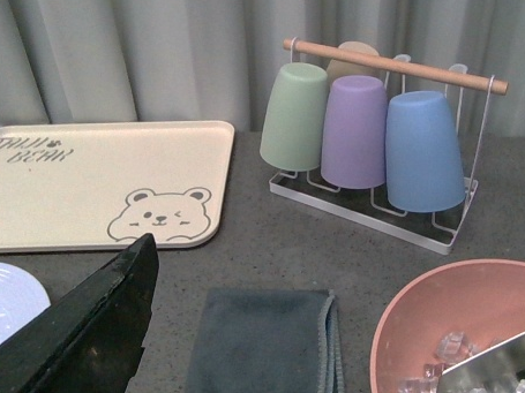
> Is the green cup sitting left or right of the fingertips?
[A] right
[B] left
B
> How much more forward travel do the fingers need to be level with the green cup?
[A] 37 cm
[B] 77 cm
A
